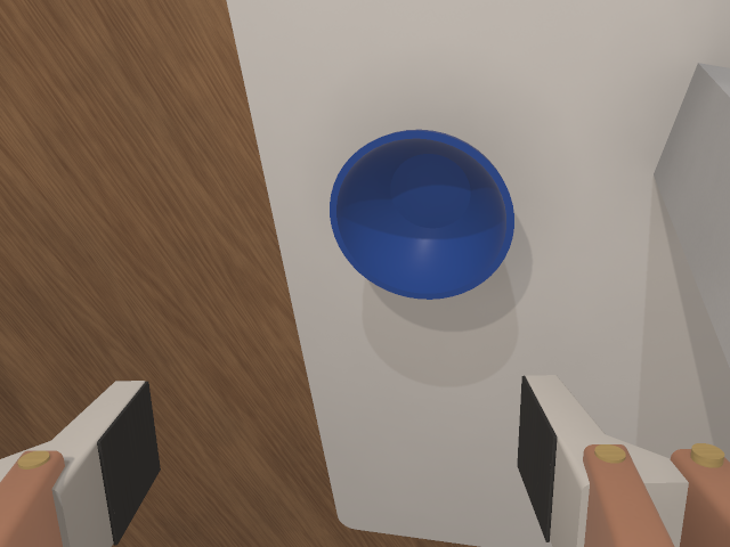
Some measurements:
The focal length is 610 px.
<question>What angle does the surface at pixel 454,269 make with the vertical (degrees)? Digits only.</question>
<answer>27</answer>
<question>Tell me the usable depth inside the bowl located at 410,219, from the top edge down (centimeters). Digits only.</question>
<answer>3.2</answer>
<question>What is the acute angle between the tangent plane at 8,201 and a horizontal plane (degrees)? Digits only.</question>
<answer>0</answer>
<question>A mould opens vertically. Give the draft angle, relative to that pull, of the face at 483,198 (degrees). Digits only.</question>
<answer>36</answer>
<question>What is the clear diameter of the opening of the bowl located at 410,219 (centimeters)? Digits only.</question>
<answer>7.5</answer>
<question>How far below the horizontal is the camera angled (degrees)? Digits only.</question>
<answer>56</answer>
